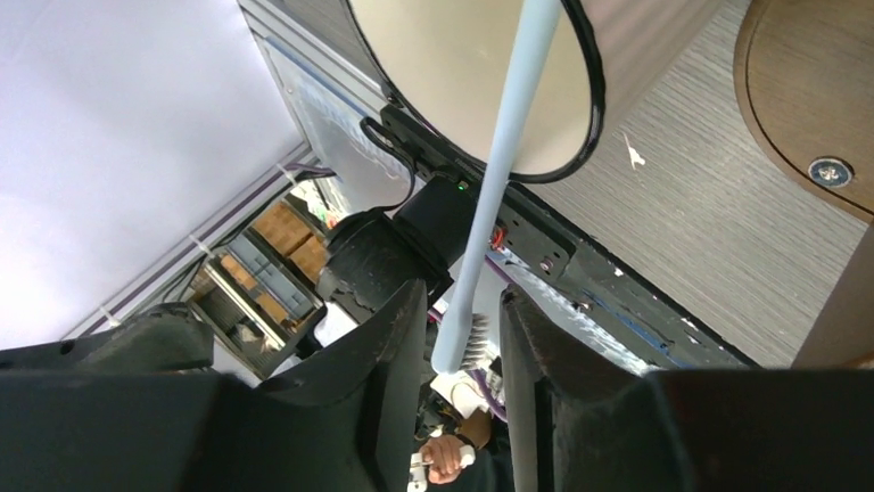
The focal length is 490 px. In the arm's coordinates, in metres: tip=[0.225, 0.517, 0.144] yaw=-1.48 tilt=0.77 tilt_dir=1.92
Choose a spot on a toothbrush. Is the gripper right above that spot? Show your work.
Toothbrush: pixel (460, 341)
Going straight down, the gripper lands at: (681, 66)
Gap right in the picture ≈ 0.010 m (measured in the arm's xy plane; from this camera angle, the point appears left of the landing spot)
Gap up in the picture ≈ -0.015 m
Picture right, in the arm's axes = (cos(yaw), sin(yaw)) = (cos(-1.48), sin(-1.48)) = (0.091, -0.996)
Picture up, in the arm's axes = (-sin(yaw), cos(yaw)) = (0.996, 0.091)
Move = gap right × picture right + gap up × picture up = 0.010 × (0.091, -0.996) + (-0.015) × (0.996, 0.091) = (-0.014, -0.011) m
Target = tip + move = (0.225, 0.517) + (-0.014, -0.011) = (0.211, 0.506) m
Distance to move = √((-0.014)² + (-0.011)²) = 0.018 m
Lined up (within 0.02 m)? 0.018 < 0.02, so yes
